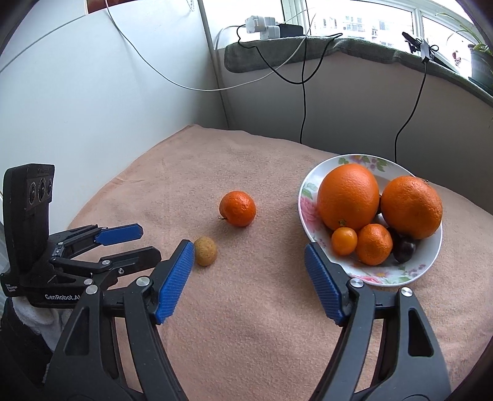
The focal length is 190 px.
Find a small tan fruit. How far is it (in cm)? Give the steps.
Pixel: (206, 250)
Endpoints: (205, 236), (206, 266)
Size in pixels = √((206 − 205)² + (266 − 236)²) = 30 px
Actual size ≈ 3.0 cm
Distance = focal length × actual size / size in pixels = 190 × 3.0 / 30 = 19.0 cm
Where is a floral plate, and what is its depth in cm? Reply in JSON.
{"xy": [393, 273], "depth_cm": 11.8}
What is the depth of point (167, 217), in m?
0.246
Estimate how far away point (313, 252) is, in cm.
9.9
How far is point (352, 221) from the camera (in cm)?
14.3
